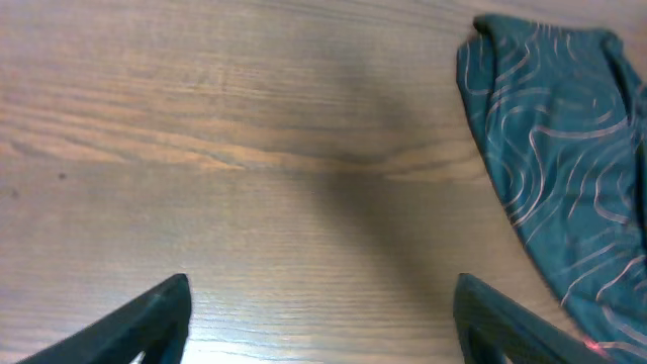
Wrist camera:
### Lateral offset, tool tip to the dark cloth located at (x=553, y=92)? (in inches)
right 9.3 in

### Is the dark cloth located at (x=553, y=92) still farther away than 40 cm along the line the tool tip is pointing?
no

